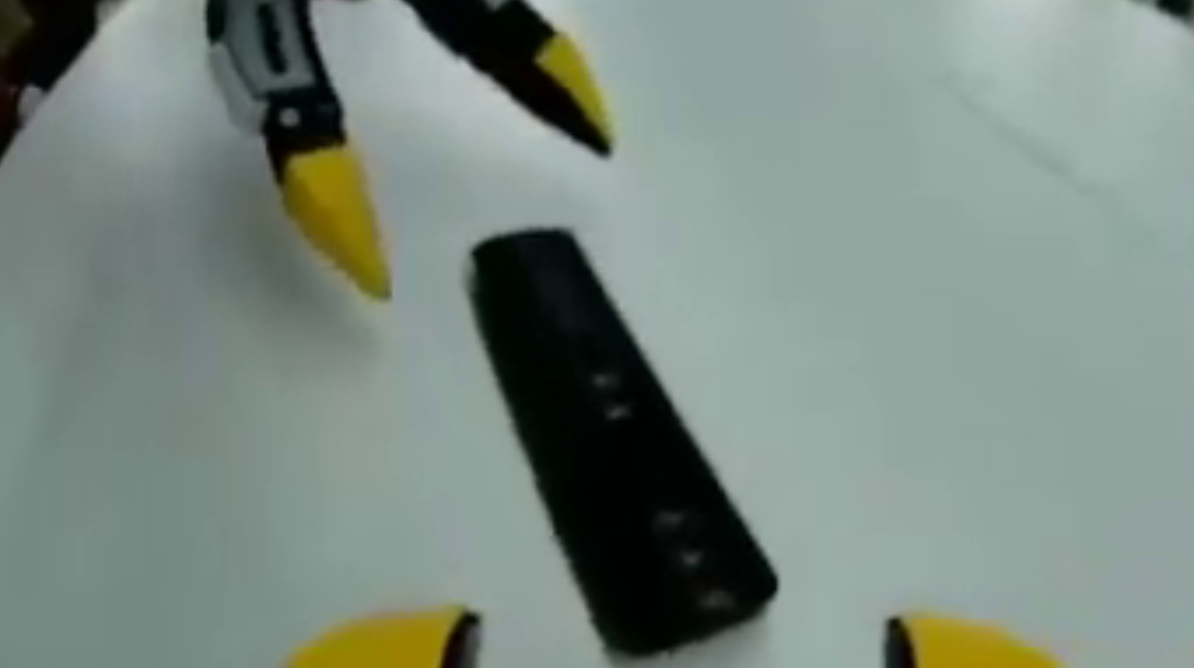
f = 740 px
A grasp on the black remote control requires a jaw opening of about 39 mm.
